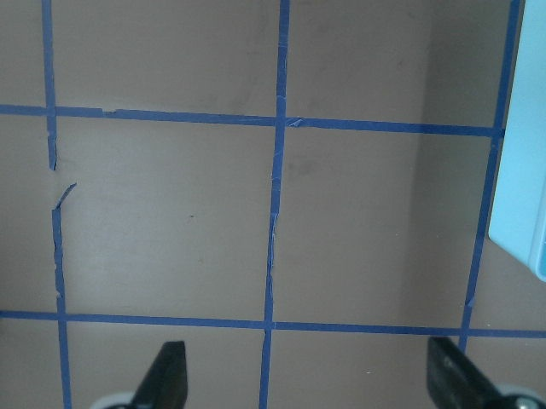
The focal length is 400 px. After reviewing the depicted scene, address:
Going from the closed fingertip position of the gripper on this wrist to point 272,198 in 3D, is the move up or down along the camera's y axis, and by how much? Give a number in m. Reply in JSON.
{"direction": "up", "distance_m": 0.064}

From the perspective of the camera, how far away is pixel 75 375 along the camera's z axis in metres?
0.489

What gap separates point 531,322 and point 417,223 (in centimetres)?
19.6

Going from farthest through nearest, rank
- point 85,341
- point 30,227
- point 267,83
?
point 85,341, point 30,227, point 267,83

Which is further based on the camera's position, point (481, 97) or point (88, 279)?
point (88, 279)

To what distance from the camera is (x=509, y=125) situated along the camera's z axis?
0.426 metres

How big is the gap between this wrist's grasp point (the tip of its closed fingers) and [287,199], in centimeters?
29.3

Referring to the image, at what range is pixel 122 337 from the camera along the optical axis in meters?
0.479

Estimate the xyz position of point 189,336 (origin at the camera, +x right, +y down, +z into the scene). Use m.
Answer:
(-0.103, 0.159, 0.479)

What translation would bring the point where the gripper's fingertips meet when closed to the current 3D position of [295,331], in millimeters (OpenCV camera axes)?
(13, 95, 320)

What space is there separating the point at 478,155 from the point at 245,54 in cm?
27.6

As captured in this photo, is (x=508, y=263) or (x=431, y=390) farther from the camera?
(x=508, y=263)

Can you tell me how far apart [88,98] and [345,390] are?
45.6 centimetres

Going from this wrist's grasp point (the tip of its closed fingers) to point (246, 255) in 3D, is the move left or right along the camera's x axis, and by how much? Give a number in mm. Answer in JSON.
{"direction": "left", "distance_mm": 45}

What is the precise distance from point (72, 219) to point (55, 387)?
0.221 metres

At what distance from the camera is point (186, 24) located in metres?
0.406

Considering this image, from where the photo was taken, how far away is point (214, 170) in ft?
1.438

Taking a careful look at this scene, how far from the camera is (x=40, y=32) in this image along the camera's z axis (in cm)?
40.7

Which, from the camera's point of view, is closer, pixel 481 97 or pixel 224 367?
pixel 481 97

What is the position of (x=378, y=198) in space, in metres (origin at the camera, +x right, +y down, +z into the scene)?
(0.117, -0.006, 0.447)

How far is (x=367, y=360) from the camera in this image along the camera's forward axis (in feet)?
1.604

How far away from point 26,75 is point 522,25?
0.521 metres

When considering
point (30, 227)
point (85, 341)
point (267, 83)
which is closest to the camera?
point (267, 83)

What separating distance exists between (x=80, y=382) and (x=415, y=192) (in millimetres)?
465

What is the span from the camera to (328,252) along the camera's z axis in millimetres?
459

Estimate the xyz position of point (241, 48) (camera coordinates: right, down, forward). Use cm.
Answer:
(-3.4, -16.2, 41.2)

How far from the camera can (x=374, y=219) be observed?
45.2cm
